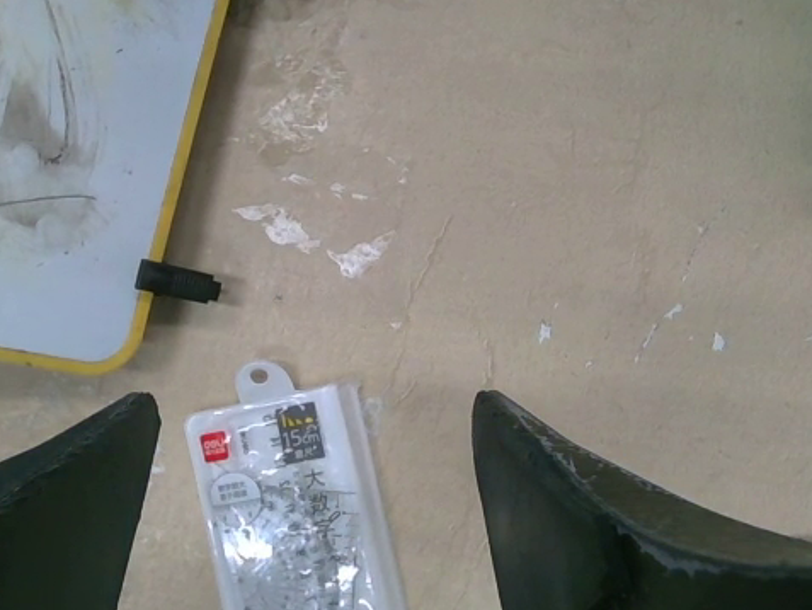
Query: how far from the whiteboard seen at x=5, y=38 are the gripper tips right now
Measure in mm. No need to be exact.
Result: 204
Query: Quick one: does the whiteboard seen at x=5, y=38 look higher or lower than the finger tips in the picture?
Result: higher
